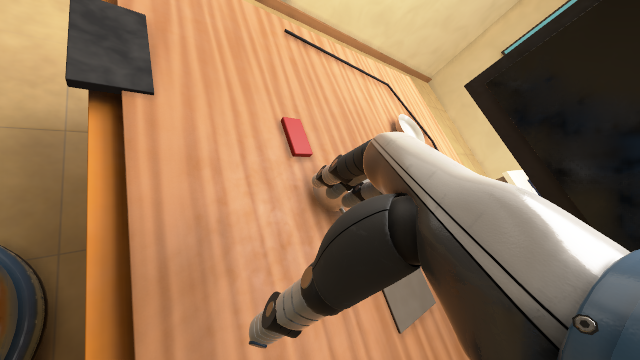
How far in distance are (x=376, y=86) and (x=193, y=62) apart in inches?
33.50

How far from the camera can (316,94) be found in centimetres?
79.3

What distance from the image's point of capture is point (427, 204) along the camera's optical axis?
91mm

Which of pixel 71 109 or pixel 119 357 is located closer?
pixel 119 357

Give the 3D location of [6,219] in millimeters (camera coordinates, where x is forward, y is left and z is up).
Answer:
(750, 1039, -131)

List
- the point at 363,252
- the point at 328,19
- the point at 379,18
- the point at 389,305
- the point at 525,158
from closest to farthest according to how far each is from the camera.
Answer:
the point at 363,252 < the point at 389,305 < the point at 525,158 < the point at 328,19 < the point at 379,18

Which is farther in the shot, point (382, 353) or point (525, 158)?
point (525, 158)

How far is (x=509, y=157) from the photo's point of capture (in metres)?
3.773

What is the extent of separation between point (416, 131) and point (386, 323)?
0.846 m

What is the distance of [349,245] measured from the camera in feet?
0.349

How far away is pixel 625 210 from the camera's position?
50.8 centimetres

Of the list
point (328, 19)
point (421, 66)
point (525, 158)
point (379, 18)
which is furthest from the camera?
point (421, 66)

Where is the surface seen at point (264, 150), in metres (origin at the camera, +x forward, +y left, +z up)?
(0.548, 0.134, 0.071)

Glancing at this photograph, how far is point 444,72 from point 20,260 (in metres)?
5.600

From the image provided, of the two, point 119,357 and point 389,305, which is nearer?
point 119,357

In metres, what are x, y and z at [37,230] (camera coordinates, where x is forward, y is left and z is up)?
(0.777, 0.970, -0.173)

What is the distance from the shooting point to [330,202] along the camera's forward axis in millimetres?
543

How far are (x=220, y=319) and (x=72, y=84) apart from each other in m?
0.466

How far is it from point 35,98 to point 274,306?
146.0 centimetres

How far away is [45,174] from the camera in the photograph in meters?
0.852

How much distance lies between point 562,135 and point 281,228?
739 millimetres

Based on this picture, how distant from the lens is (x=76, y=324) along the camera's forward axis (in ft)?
2.394

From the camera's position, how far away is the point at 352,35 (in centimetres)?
316.1
